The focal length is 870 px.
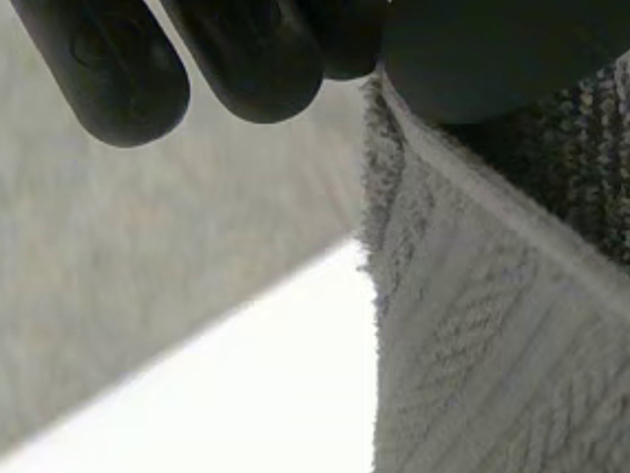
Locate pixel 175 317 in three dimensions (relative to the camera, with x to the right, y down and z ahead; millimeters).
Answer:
(-117, 66, 755)

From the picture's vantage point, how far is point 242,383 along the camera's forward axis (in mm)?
663

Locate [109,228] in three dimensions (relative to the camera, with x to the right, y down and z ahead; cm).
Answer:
(-16.7, -0.8, 72.3)

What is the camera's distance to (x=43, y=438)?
0.728 m

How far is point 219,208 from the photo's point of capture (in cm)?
74.9

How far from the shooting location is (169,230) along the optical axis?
73.9 cm

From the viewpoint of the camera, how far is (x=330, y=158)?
2.526 ft

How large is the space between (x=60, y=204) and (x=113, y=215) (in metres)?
0.043

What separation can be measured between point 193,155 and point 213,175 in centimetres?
2.4

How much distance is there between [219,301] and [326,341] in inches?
5.67

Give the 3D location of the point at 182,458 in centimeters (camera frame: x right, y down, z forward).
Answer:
(-8.9, 14.8, 61.3)

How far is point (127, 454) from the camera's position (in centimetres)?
65.0

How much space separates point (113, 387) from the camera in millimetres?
749

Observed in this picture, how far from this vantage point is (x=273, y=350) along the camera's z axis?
68.1cm

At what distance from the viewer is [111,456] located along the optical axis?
0.657 metres

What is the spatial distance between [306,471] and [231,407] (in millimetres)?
115
